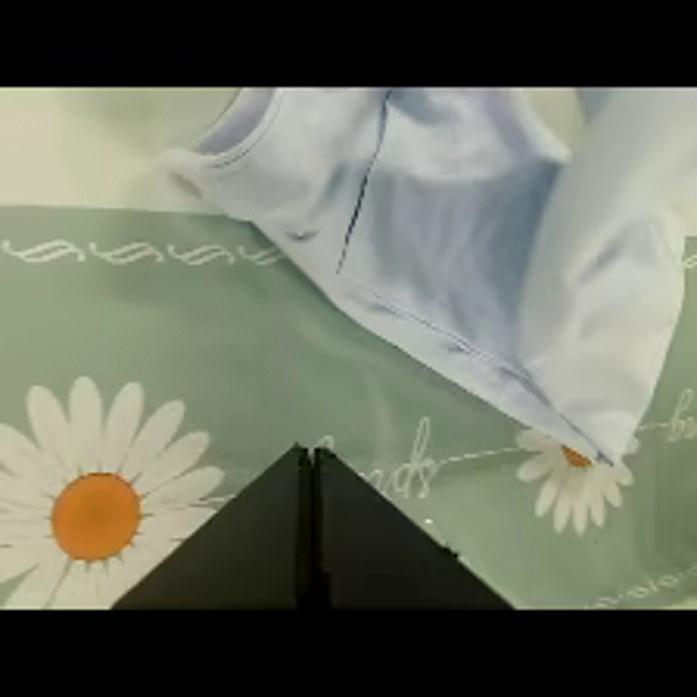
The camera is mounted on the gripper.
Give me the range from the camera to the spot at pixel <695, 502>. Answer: Estimated at 55.0 cm.
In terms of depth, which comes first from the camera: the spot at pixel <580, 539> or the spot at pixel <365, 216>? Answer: Going with the spot at pixel <365, 216>.
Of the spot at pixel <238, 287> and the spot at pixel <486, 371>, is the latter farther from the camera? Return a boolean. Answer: True
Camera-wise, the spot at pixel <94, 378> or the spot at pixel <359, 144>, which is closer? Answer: The spot at pixel <94, 378>, it seems.
